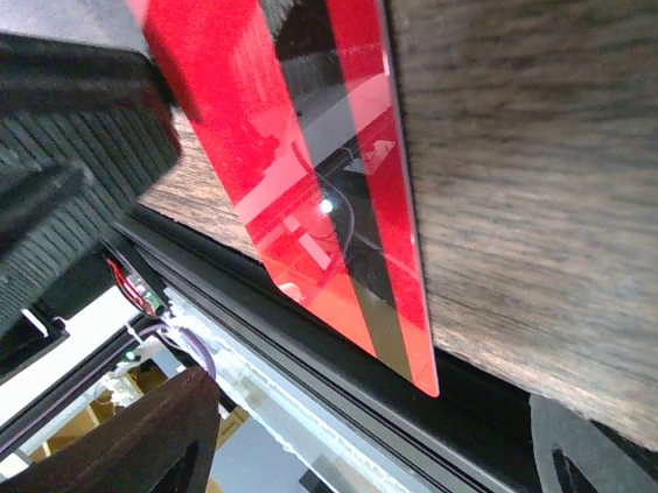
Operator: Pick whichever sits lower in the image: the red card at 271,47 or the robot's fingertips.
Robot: The robot's fingertips
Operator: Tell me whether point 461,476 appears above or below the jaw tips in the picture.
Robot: Below
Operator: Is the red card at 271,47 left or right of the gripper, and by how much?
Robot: Left 1.3 centimeters
